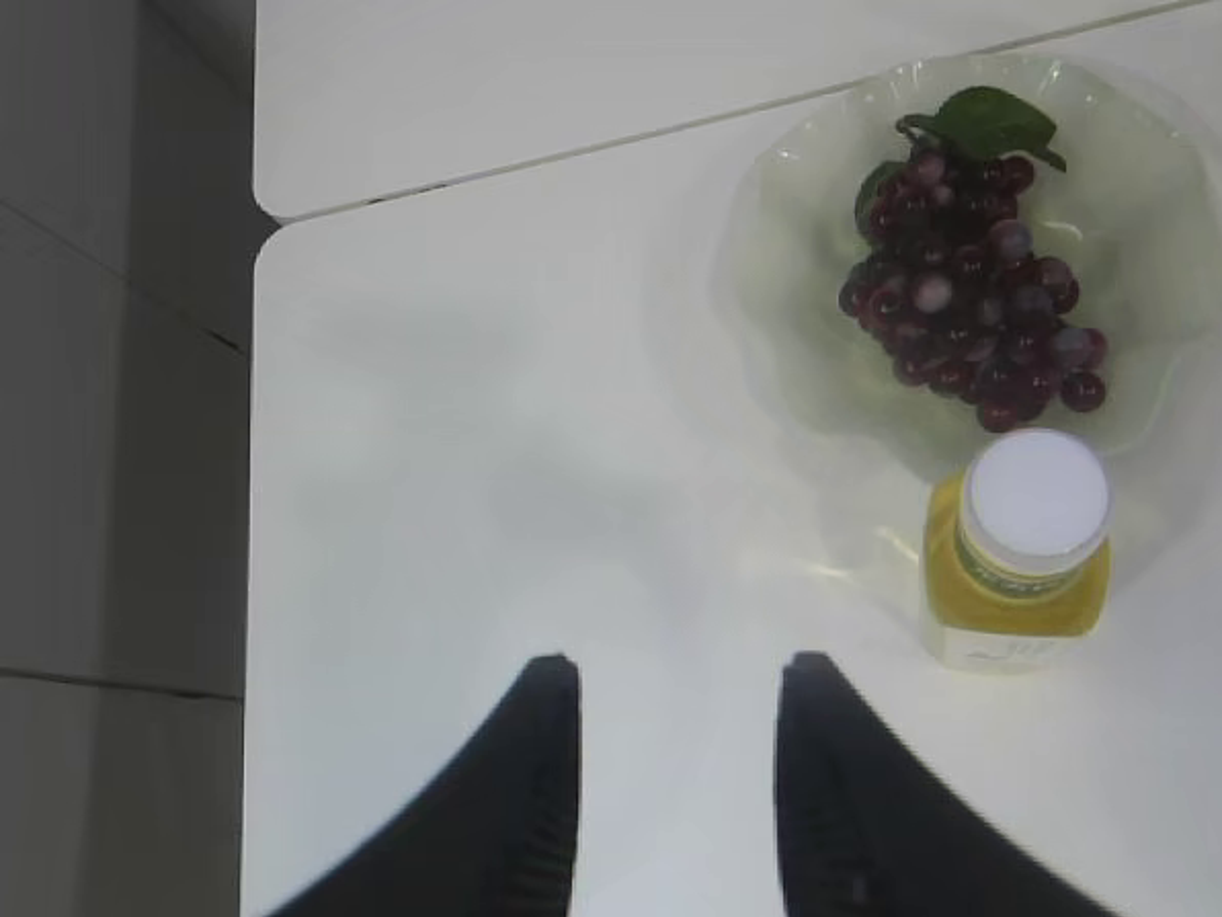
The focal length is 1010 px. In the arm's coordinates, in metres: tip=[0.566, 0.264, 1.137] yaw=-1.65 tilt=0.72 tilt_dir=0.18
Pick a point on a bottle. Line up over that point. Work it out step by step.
Bottle: pixel (1017, 554)
Spot straight below the gripper: (841, 785)
Gap right in the picture ~ 0.063 m
Gap up in the picture ~ 0.058 m
Picture right, in the arm's axes = (cos(yaw), sin(yaw)) = (cos(-1.65), sin(-1.65)) = (-0.079, -0.997)
Picture up, in the arm's axes = (-sin(yaw), cos(yaw)) = (0.997, -0.079)
Move = gap right * picture right + gap up * picture up = 0.063 * (-0.079, -0.997) + 0.058 * (0.997, -0.079) = (0.053, -0.067) m
Target = tip + move = (0.566, 0.264) + (0.053, -0.067) = (0.619, 0.197) m
Distance to move = sqrt(0.053**2 + (-0.067)**2) = 0.085 m
Lined up already (within 0.02 m)? 0.085 >= 0.02, so no
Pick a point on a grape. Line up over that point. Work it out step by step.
Grape: pixel (1081, 388)
Spot straight below the gripper: (841, 785)
Gap right in the picture ~ 0.116 m
Gap up in the picture ~ 0.167 m
Picture right, in the arm's axes = (cos(yaw), sin(yaw)) = (cos(-1.65), sin(-1.65)) = (-0.079, -0.997)
Picture up, in the arm's axes = (-sin(yaw), cos(yaw)) = (0.997, -0.079)
Move = gap right * picture right + gap up * picture up = 0.116 * (-0.079, -0.997) + 0.167 * (0.997, -0.079) = (0.157, -0.129) m
Target = tip + move = (0.566, 0.264) + (0.157, -0.129) = (0.723, 0.135) m
Distance to move = sqrt(0.157**2 + (-0.129)**2) = 0.203 m
Lined up already (within 0.02 m)? 0.203 >= 0.02, so no
